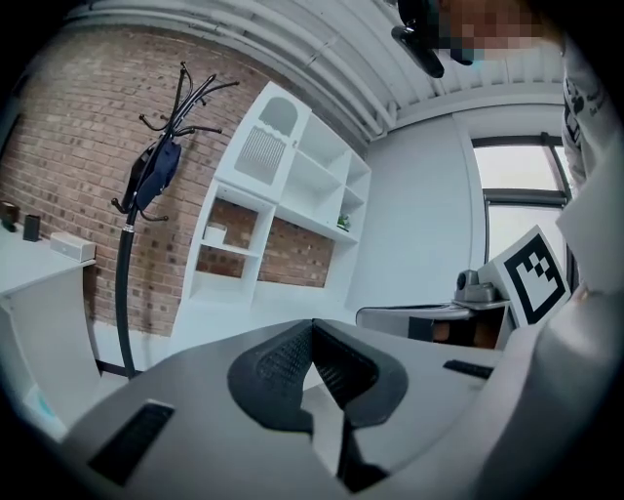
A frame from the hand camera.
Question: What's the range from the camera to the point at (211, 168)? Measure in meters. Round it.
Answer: 0.72 m

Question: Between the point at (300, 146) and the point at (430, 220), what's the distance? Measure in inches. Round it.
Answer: 46 in

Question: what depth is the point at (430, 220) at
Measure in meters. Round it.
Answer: 1.00 m

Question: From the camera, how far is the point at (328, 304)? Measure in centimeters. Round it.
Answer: 108 cm

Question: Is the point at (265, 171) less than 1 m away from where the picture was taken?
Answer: Yep

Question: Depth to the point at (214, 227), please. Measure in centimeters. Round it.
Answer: 63 cm

